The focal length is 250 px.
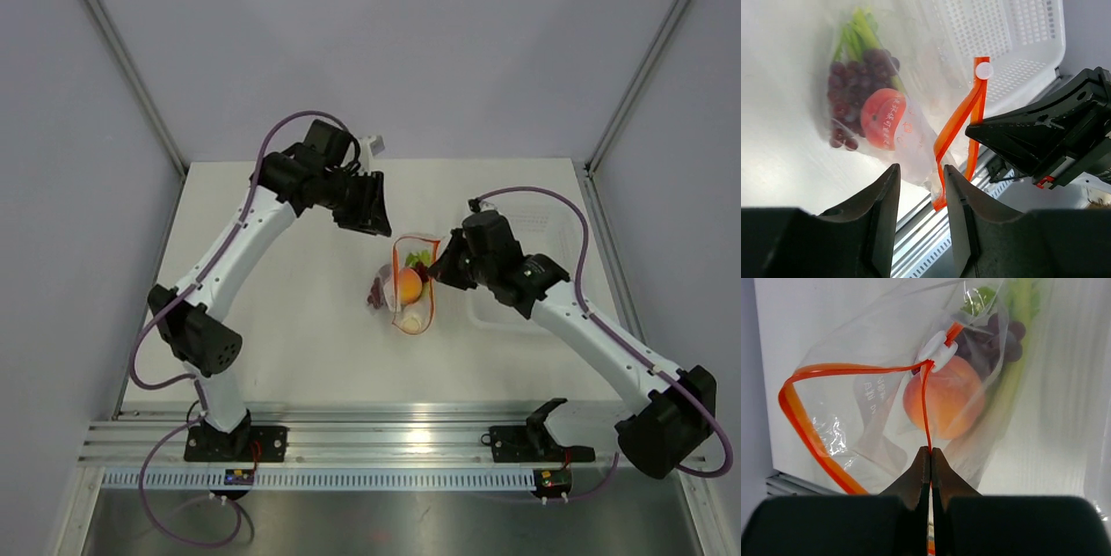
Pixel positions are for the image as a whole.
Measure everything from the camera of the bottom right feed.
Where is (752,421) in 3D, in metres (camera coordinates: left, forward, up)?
(0.476, 0.681, -0.012)

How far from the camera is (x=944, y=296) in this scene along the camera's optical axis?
13.49 inches

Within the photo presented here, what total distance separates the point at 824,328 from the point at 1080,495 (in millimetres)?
517

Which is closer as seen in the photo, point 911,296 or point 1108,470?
point 1108,470

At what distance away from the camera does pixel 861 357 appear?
445 millimetres

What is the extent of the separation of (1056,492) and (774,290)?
0.70 m

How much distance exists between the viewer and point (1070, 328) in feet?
0.86

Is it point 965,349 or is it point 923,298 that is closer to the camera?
point 965,349

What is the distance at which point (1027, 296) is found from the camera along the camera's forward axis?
11.18 inches

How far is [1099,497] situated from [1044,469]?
0.06 metres

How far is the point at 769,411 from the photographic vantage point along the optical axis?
0.66 metres

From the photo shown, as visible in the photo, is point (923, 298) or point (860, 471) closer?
point (923, 298)

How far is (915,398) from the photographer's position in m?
0.25

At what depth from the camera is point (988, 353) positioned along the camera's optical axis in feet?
1.00

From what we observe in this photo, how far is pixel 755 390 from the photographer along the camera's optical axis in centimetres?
67.9

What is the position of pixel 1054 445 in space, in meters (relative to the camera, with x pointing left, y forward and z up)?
(-0.153, 0.286, -0.034)

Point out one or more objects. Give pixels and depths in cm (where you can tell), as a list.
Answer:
- thin orange-red zipper (844, 366)
- dark red grapes (1009, 334): 29.9 cm
- white slider (937, 349)
- long pale-green stalks (1024, 296): 28.6 cm
- round orange-pink peach-like fruit (944, 400): 25.5 cm

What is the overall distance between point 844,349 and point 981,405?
11.83 inches
